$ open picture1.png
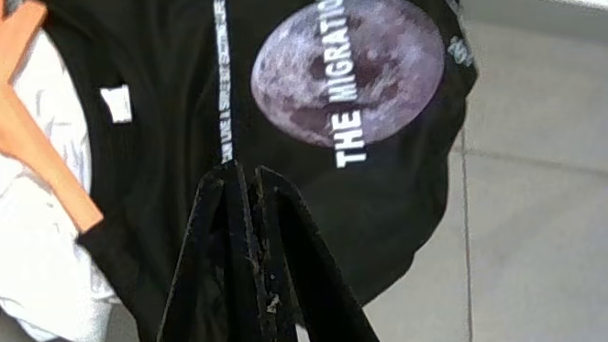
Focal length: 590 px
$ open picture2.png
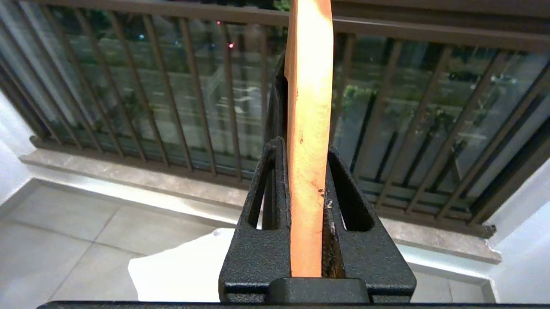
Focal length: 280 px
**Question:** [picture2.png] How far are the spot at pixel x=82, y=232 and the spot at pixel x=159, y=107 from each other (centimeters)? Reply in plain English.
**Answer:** The actual distance between the spot at pixel x=82, y=232 and the spot at pixel x=159, y=107 is close to 91.6cm.

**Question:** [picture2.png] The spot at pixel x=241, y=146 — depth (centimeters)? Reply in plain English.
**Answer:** Relative to the camera, the spot at pixel x=241, y=146 sits at a depth of 121.6cm.

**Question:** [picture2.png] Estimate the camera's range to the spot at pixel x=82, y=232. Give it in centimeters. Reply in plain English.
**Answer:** The z-distance from the camera to the spot at pixel x=82, y=232 is 150.3cm.

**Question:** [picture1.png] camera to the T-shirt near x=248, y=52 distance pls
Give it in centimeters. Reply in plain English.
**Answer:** The T-shirt near x=248, y=52 lies at roughly 46.7cm from the camera.

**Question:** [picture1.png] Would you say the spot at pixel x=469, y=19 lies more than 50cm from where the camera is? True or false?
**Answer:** True

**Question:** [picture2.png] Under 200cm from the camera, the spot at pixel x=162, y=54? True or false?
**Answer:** True

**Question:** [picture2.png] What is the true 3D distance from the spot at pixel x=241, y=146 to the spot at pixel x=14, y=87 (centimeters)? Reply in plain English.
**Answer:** The distance separating the spot at pixel x=241, y=146 and the spot at pixel x=14, y=87 is roughly 116.4cm.

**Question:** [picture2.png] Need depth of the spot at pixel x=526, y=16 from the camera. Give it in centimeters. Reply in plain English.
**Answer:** The depth of the spot at pixel x=526, y=16 is 67.2cm.

